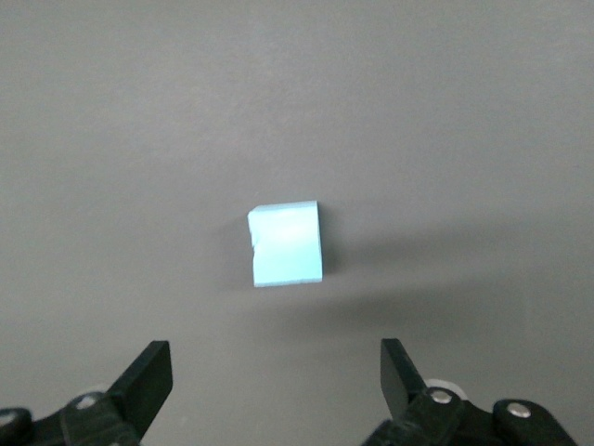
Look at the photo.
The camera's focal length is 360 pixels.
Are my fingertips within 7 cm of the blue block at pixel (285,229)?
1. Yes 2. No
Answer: 2.
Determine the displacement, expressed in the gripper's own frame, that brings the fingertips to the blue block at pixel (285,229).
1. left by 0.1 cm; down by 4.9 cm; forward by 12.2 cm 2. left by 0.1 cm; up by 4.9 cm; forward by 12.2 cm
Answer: 2.
